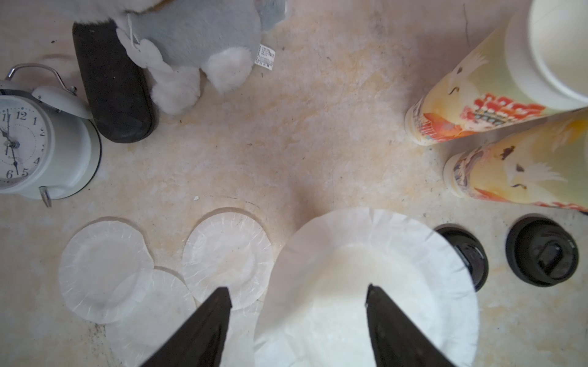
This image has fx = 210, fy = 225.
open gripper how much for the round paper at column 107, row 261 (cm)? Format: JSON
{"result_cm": 11.6}
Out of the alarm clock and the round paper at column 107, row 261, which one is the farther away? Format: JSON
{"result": "round paper"}
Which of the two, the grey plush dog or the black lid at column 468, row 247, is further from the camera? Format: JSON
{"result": "black lid"}
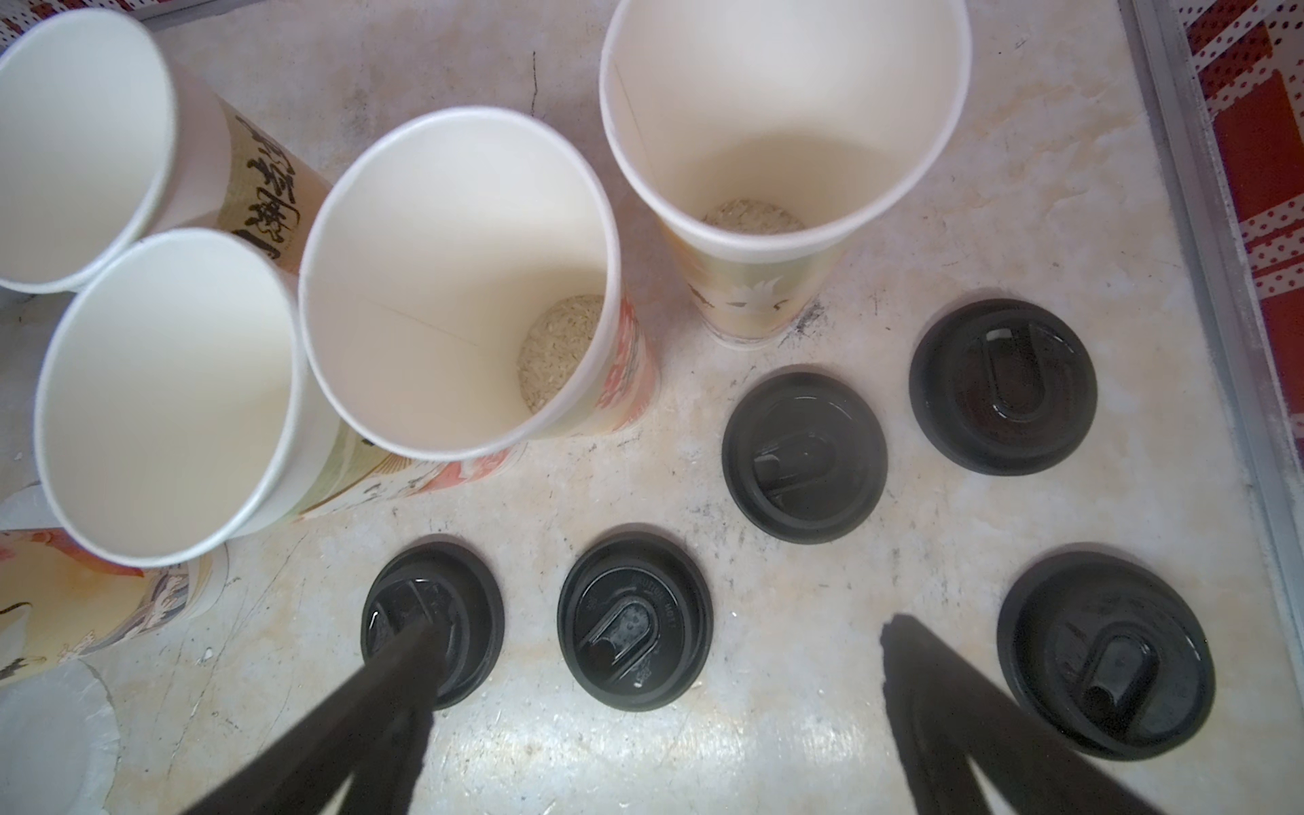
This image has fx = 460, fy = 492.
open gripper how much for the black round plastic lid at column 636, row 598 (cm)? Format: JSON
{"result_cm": 8.6}
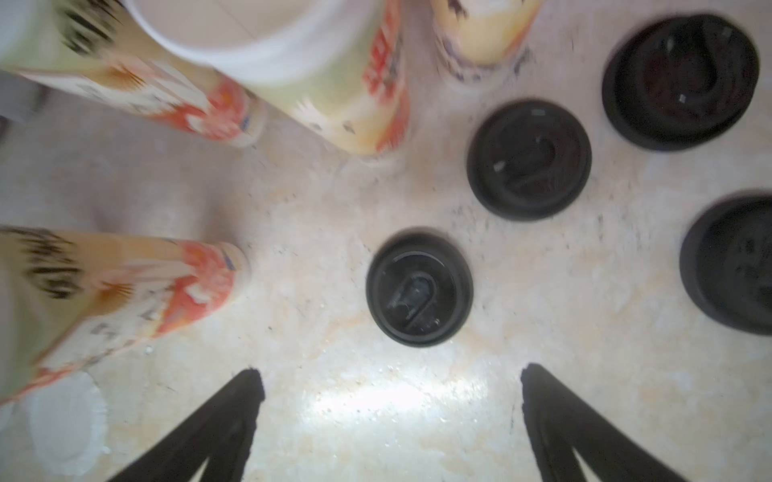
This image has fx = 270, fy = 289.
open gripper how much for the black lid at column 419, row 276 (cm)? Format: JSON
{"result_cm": 8.6}
